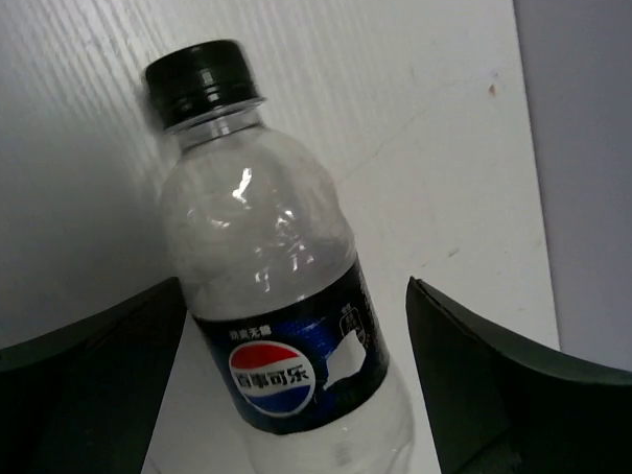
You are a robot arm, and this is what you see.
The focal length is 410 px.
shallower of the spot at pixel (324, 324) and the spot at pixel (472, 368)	the spot at pixel (472, 368)
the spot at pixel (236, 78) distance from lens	0.115 metres
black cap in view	yes
